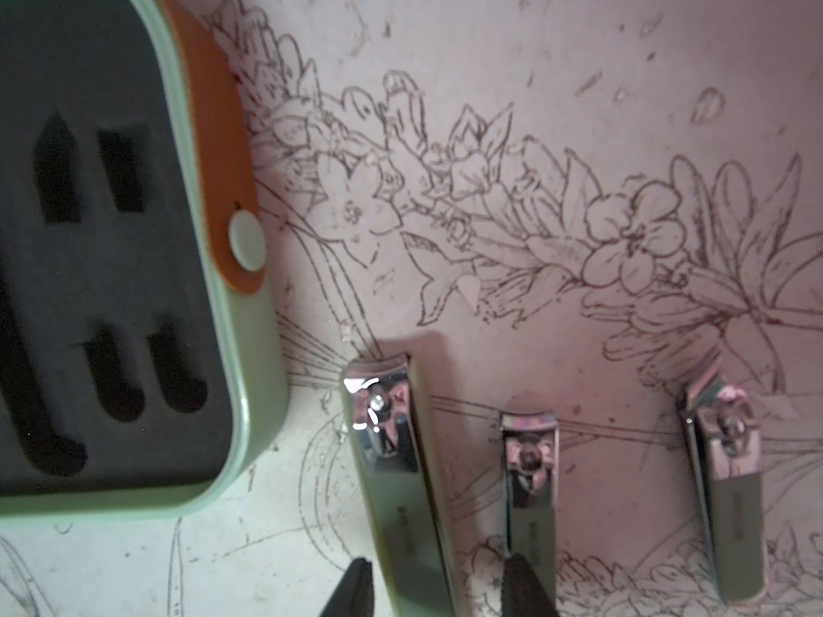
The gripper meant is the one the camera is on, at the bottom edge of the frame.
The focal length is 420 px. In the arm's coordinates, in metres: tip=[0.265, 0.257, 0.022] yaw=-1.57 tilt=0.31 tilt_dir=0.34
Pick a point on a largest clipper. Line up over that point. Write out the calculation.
Largest clipper: pixel (401, 495)
Going straight down, the gripper lands at: (442, 569)
Error right in the image ≈ -0.009 m
Error up in the image ≈ 0.018 m
Image right, in the arm's axes = (cos(yaw), sin(yaw)) = (cos(-1.57), sin(-1.57)) = (0.001, -1.000)
Image up, in the arm's axes = (-sin(yaw), cos(yaw)) = (1.000, 0.001)
Move = error right × image right + error up × image up = -0.009 × (0.001, -1.000) + 0.018 × (1.000, 0.001) = (0.018, 0.009) m
Goal = tip + move = (0.265, 0.257) + (0.018, 0.009) = (0.283, 0.266) m
Length of the move = √(0.018² + 0.009²) = 0.02012 m
Lined up before the move (within 0.02 m)? 0.02012 ≥ 0.02, so no
